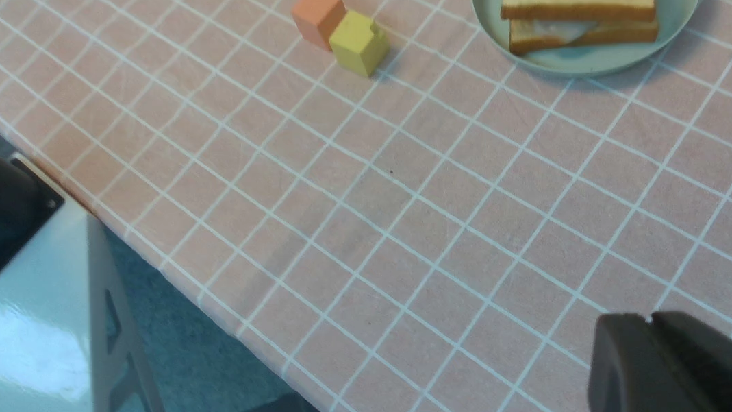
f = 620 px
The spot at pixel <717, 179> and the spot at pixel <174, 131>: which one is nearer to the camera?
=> The spot at pixel <717, 179>, I think.
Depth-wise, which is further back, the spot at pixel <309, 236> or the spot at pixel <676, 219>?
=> The spot at pixel <309, 236> is further away.
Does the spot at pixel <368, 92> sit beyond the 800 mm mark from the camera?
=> No
